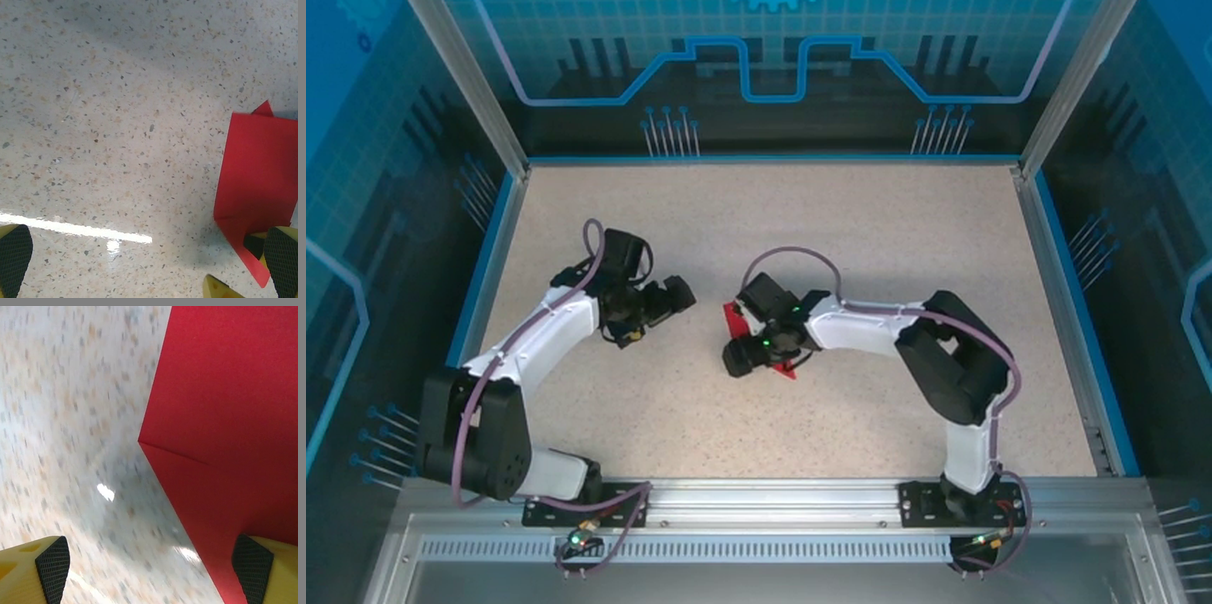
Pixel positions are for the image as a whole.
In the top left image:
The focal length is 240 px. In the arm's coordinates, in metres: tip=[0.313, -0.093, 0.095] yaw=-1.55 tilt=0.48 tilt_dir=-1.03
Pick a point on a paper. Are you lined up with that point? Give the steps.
Paper: at (265, 167)
Where the gripper would land: (97, 170)
Error right in the picture ≈ 0.162 m
Error up in the picture ≈ -0.018 m
Picture right, in the arm's axes = (cos(yaw), sin(yaw)) = (cos(-1.55), sin(-1.55)) = (0.021, -1.000)
Picture up, in the arm's axes = (-sin(yaw), cos(yaw)) = (1.000, 0.021)
Move = error right · picture right + error up · picture up = 0.162 · (0.021, -1.000) + (-0.018) · (1.000, 0.021) = (-0.015, -0.162) m
Target = tip + move = (0.313, -0.093) + (-0.015, -0.162) = (0.298, -0.255) m
Distance to move = √((-0.015)² + (-0.162)²) = 0.163 m
Lined up (within 0.02 m)? 0.163 ≥ 0.02, so no
